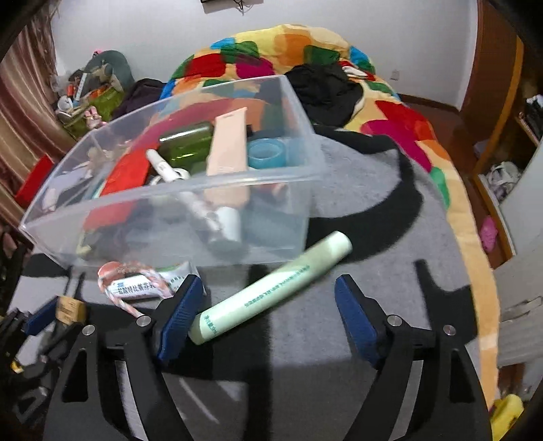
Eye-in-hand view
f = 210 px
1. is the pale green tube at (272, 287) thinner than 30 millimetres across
Yes
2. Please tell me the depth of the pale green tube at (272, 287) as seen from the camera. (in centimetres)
About 10.9 centimetres from the camera.
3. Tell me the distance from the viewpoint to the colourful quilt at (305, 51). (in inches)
21.9 inches or so.
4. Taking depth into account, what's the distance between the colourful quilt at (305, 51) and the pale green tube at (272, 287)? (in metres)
That's roughly 0.810 metres.
